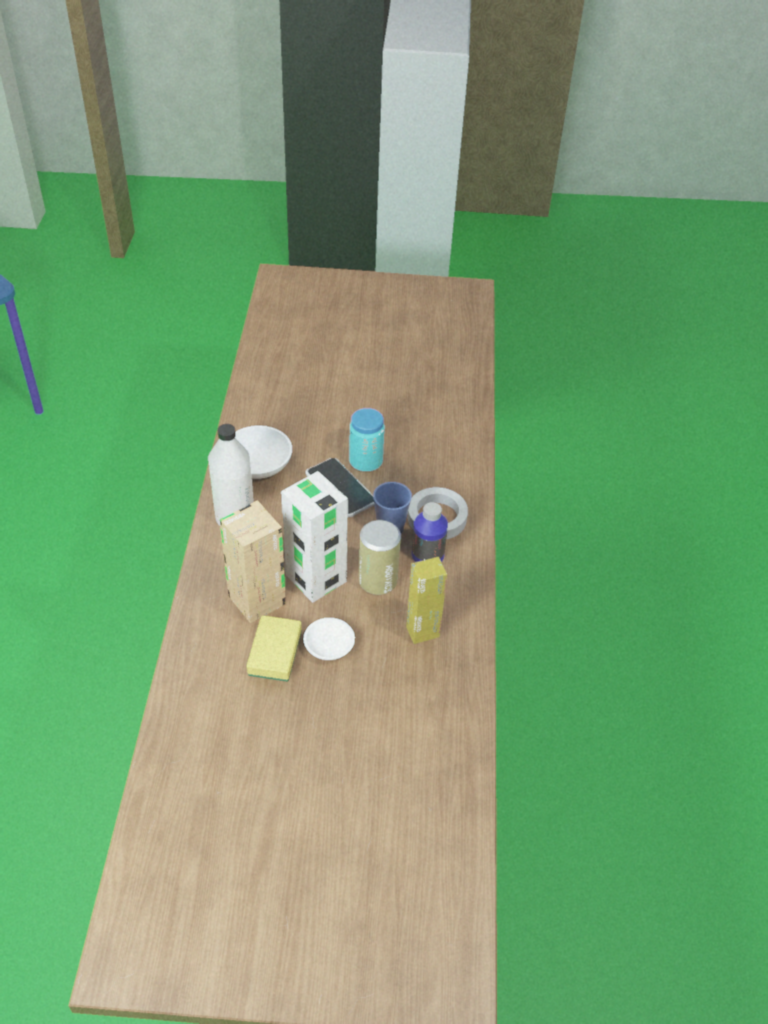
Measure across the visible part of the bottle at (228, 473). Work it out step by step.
True size ≈ 6.7 cm
Opposite edges: (210, 475), (250, 471)
Size in pixels = sqrt((250 - 210)^2 + (475 - 471)^2) = 40 px
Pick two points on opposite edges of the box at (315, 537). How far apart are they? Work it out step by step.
True size ≈ 10.2 cm
Opposite edges: (284, 537), (346, 537)
Size in pixels = 346 - 284 = 62 px
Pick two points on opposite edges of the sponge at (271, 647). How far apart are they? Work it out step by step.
True size ≈ 6.9 cm
Opposite edges: (253, 643), (295, 654)
Size in pixels = sqrt((295 - 253)^2 + (654 - 643)^2) = 43 px
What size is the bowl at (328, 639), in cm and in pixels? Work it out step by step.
True size ≈ 7.9 cm
Opposite edges: (304, 639), (353, 639)
Size in pixels = 353 - 304 = 49 px
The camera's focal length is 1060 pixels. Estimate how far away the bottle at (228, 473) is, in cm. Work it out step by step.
Distance from the camera = focal length * true size / size in pixels = 1060 * 6.7 / 40 = 177.6 cm
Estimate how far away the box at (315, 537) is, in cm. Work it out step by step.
Distance from the camera = focal length * true size / size in pixels = 1060 * 10.2 / 62 = 174.4 cm
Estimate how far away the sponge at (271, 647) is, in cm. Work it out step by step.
Distance from the camera = focal length * true size / size in pixels = 1060 * 6.9 / 43 = 170.1 cm
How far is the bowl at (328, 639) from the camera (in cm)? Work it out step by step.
Distance from the camera = focal length * true size / size in pixels = 1060 * 7.9 / 49 = 170.9 cm
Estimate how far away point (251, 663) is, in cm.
165.9
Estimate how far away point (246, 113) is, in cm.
411.0
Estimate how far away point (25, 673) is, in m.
2.67
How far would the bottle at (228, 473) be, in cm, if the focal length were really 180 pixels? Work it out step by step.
Distance from the camera = focal length * true size / size in pixels = 180 * 6.7 / 40 = 30.1 cm
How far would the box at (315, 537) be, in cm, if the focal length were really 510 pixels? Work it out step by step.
Distance from the camera = focal length * true size / size in pixels = 510 * 10.2 / 62 = 83.9 cm
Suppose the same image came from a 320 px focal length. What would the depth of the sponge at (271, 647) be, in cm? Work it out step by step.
Distance from the camera = focal length * true size / size in pixels = 320 * 6.9 / 43 = 51.3 cm
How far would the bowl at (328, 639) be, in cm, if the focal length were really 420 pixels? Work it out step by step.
Distance from the camera = focal length * true size / size in pixels = 420 * 7.9 / 49 = 67.7 cm
